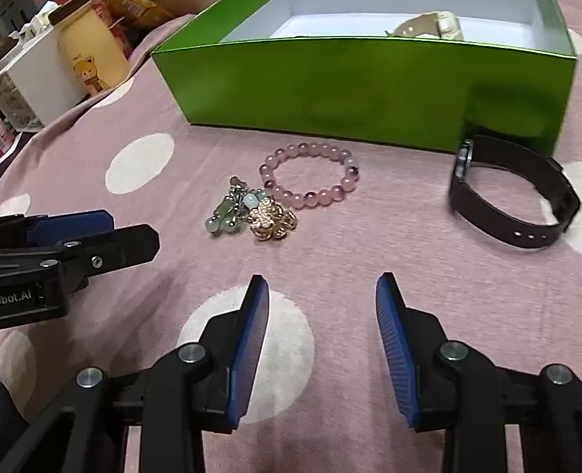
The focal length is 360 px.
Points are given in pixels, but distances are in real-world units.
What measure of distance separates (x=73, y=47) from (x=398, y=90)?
0.410m

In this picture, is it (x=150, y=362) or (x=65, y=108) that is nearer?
(x=150, y=362)

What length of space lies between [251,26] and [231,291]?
0.269 meters

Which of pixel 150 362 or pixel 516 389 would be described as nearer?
pixel 516 389

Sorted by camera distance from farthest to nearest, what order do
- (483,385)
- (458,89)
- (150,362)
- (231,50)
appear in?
(231,50)
(150,362)
(458,89)
(483,385)

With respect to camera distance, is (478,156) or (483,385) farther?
(478,156)

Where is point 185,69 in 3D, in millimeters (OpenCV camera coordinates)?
(-78, -116, 229)

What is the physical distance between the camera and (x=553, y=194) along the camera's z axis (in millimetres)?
149

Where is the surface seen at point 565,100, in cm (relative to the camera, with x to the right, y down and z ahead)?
(12.9, -6.1, 12.4)

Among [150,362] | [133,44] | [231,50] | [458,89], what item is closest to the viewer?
[458,89]

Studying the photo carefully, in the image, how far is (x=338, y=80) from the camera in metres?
0.183

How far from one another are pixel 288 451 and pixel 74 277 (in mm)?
111

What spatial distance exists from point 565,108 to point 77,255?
0.232m

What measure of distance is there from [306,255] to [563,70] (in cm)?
15.5

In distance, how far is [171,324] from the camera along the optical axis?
0.183 metres

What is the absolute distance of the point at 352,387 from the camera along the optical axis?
0.140 m

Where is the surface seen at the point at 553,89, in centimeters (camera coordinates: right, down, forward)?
(12.1, -6.5, 12.4)

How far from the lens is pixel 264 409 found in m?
0.145

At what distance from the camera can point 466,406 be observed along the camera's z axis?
0.061 metres

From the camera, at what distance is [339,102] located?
0.644ft

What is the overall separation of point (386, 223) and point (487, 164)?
70mm

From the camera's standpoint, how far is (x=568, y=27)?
23.2cm

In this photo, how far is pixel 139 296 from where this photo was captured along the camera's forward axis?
20.0 cm
